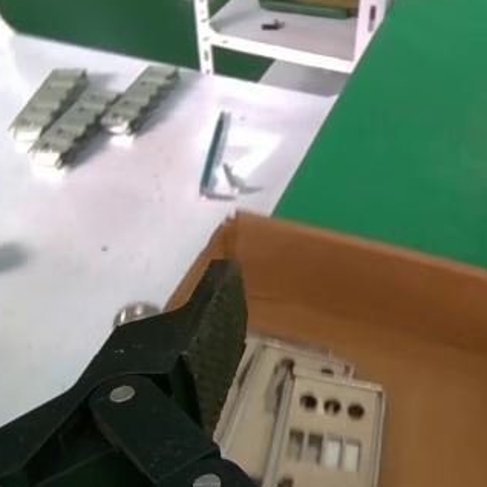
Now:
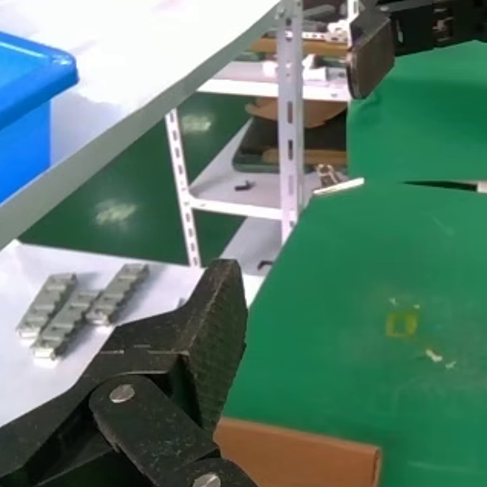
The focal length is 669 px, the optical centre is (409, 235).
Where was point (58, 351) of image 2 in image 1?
[66, 158]
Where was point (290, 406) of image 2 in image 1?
[404, 236]
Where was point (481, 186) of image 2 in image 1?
out of view
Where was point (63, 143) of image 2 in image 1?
out of view
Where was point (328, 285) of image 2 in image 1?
[436, 93]
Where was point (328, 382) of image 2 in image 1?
[453, 210]
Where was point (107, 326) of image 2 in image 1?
[129, 136]
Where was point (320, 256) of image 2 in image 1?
[421, 59]
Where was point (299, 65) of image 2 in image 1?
out of view
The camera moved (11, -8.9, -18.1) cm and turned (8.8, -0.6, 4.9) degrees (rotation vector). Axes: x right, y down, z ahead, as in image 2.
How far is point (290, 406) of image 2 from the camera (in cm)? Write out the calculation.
Same point in image 1: (404, 236)
Lens distortion: small
Without the rotation = (404, 236) rotated by (-8.8, 0.6, -4.9) degrees = (416, 340)
Shift in x = 416 - 290 = 126 px
Pixels from centre = 416 - 409 = 7 px
Depth = (focal length * move right - pixels from centre * move ahead) / shift = (669 * 11 - 7 * (-18.1)) / 126 = (7359 - (-126.7)) / 126 = 7485.7 / 126 = 59.4 cm
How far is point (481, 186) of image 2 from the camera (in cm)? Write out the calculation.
Same point in image 1: out of view, so can't triangulate
Estimated depth ~ 142.4 cm
